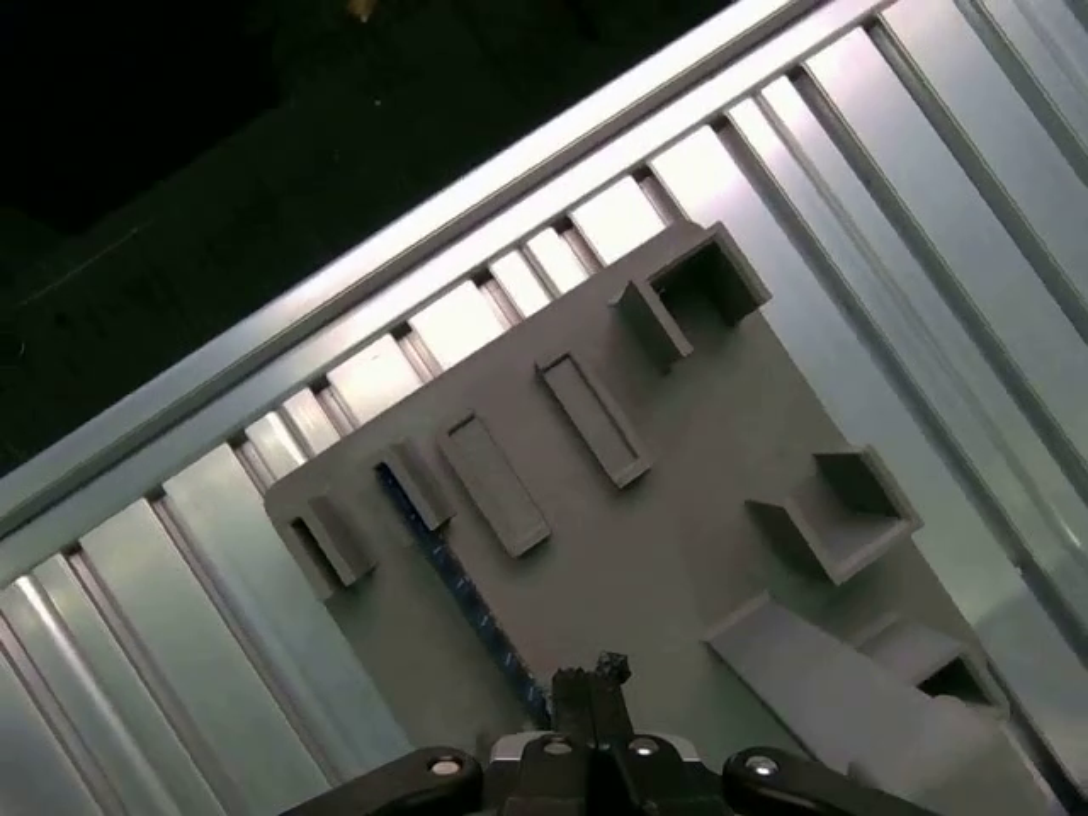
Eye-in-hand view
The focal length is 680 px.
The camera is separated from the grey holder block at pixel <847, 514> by 25.9 centimetres.
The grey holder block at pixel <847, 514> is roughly 4.5 centimetres across.
